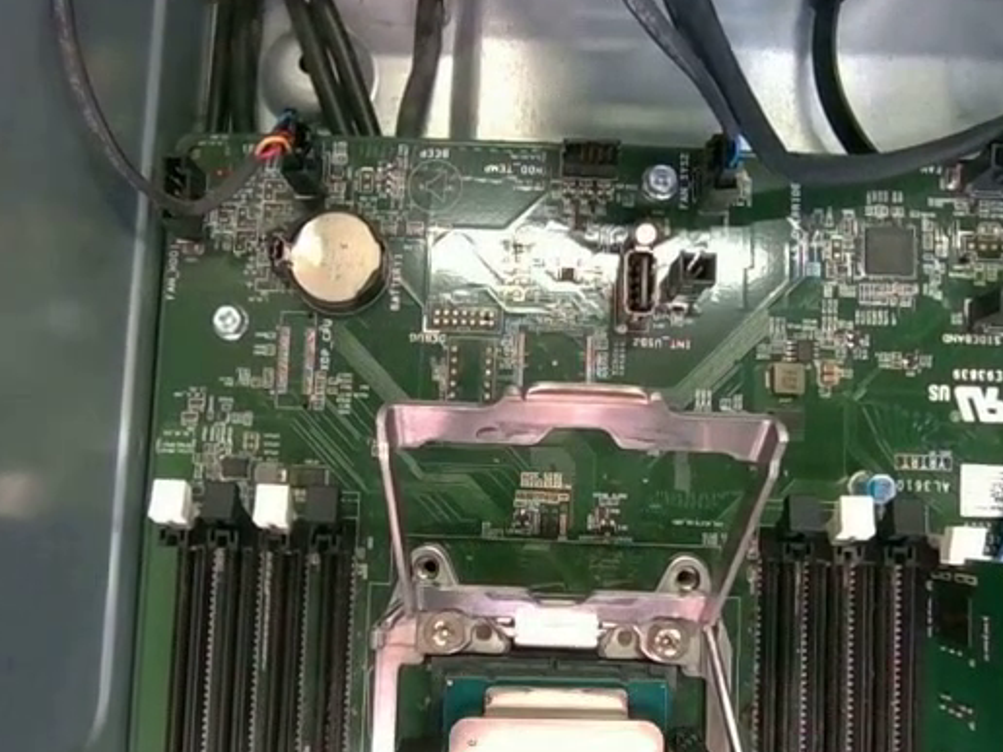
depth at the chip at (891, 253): 171 millimeters
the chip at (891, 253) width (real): 12 millimeters
